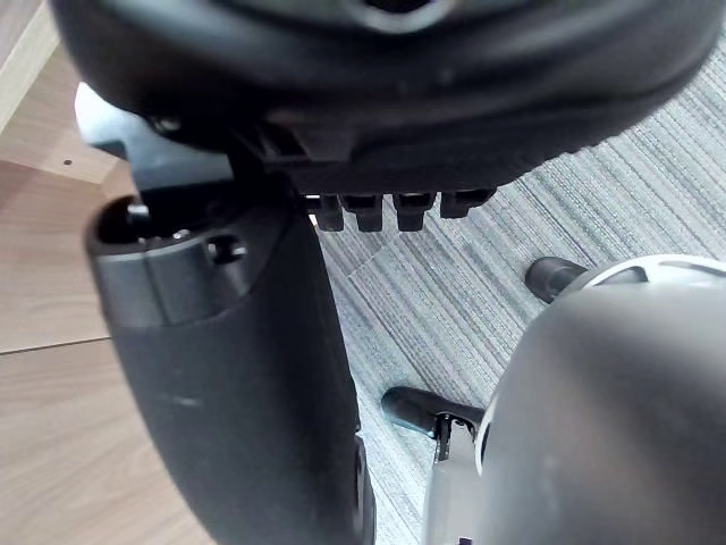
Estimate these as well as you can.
What is the depth value of the spot at pixel column 285, row 454? Write numbers in words. six centimetres
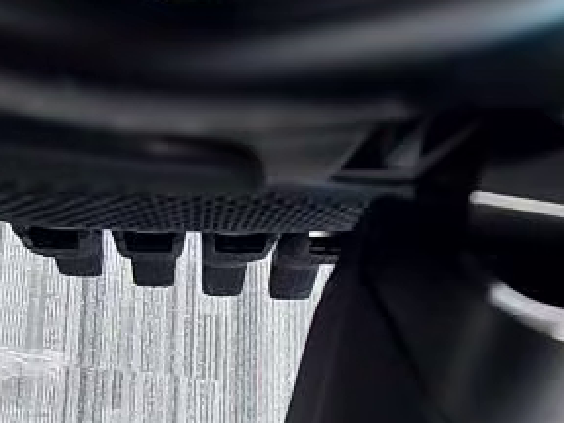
What is the depth value of the spot at pixel column 545, row 347? Write numbers in words. four centimetres
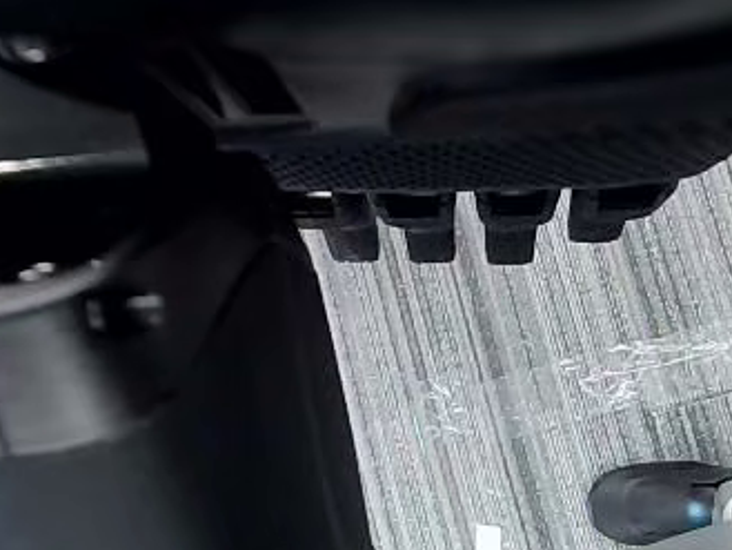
What is the depth value of the spot at pixel column 668, row 263? Write numbers in words. fifty-nine centimetres
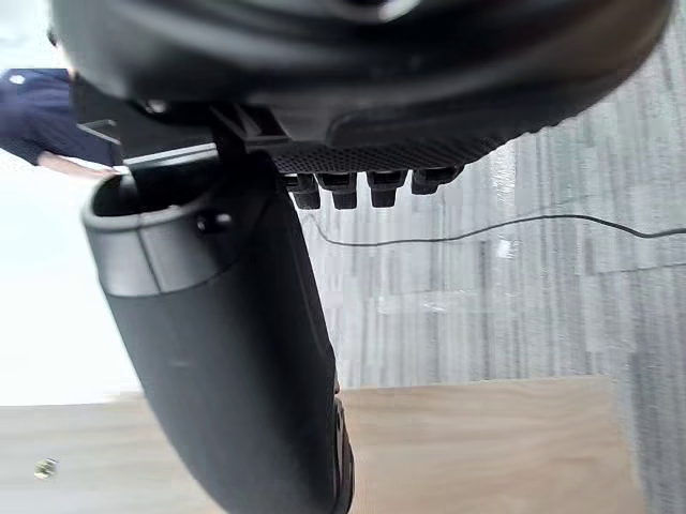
What is the depth value of the spot at pixel column 472, row 451? Write numbers in words. twenty-eight centimetres
